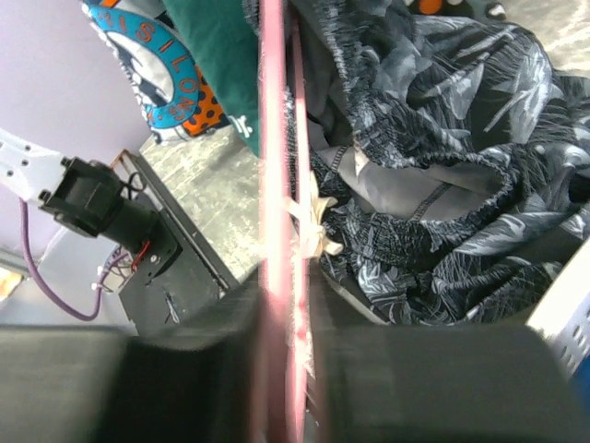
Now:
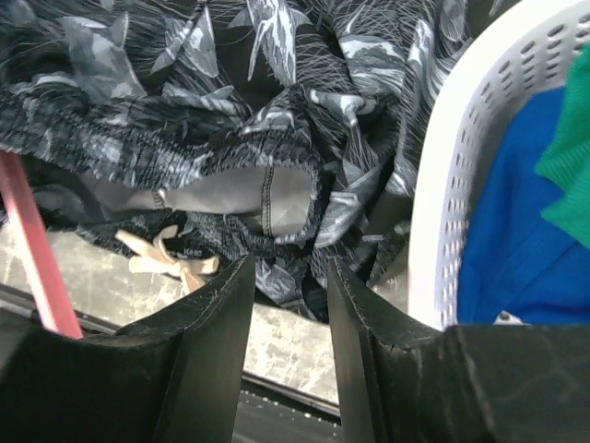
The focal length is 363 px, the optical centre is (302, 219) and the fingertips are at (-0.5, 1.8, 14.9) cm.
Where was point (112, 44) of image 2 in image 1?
[414, 66]
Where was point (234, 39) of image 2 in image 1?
[491, 98]
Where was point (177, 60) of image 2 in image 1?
[440, 95]
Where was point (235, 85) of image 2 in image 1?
[472, 132]
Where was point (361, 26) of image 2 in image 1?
out of view
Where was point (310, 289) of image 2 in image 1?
[416, 296]
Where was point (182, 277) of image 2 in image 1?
[315, 239]
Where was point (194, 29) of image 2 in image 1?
[465, 79]
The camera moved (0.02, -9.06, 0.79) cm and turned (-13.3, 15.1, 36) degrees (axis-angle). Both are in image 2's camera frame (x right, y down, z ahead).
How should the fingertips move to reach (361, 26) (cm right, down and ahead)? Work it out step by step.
In image 1: out of view, so can't triangulate
Depth ≈ 23.2 cm
Right of the camera ≈ 3.8 cm
Down from the camera ≈ -12.5 cm
From the fingertips = (right, down, depth) - fingertips = (3.8, -12.5, 23.2) - (-0.5, 1.8, 14.9) = (4.3, -14.3, 8.3) cm
Would the fingertips close on that exact spot? no
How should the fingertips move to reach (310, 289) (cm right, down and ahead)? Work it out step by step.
In image 1: (416, 296)
Lens distortion: small
Without the rotation = (416, 296) rotated by (13.3, -15.1, -36) degrees = (319, 165)
Parallax in y = 165 - 289 = -124 px
Pixels from centre = 165 - 219 = -54 px
Depth = (focal length * move down - pixels from centre * move ahead) / parallax = (363 * (-9.06) - (-54) * 0.79) / (-124) = (-3288.78 - (-42.66)) / (-124) = -3246.12 / (-124) = 26.2 cm
Right of the camera = (x - centre x) * depth / focal length = (310 - 302) * 26.2 / 363 = 0.6 cm
Down from the camera = (y - centre y) * depth / focal length = (289 - 219) * 26.2 / 363 = 5.1 cm
From the fingertips = (right, down, depth) - fingertips = (0.6, 5.1, 26.2) - (-0.5, 1.8, 14.9) = (1.1, 3.3, 11.3) cm
Would the fingertips close on that exact spot? no
